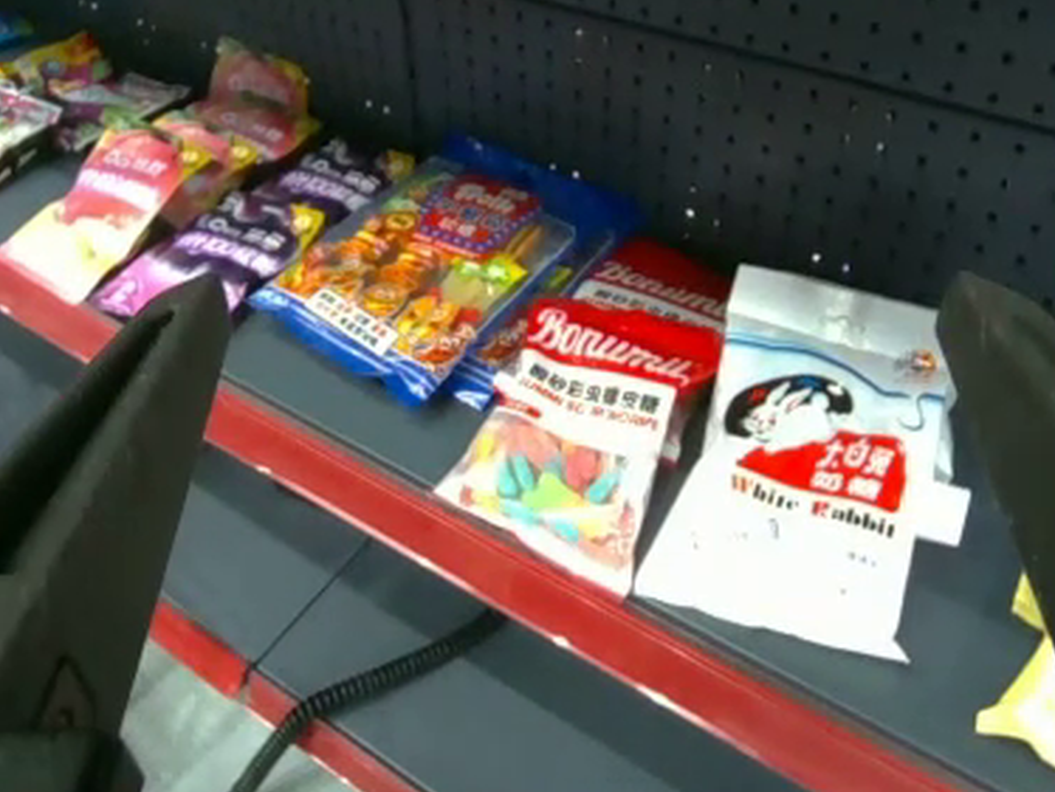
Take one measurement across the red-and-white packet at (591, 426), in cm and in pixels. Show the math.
True span ≈ 11.1 cm
Endpoints: (498, 383), (659, 458)
Span in the image = √((659 - 498)² + (458 - 383)²) = 178 px
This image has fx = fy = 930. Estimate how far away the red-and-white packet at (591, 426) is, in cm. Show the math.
Distance from the camera = focal length × true span / span in the image = 930 × 11.1 / 178 = 58.0 cm
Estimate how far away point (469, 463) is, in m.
0.563
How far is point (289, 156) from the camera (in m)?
0.816
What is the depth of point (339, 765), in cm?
88.2
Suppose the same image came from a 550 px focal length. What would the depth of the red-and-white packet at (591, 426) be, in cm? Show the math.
Distance from the camera = focal length × true span / span in the image = 550 × 11.1 / 178 = 34.3 cm
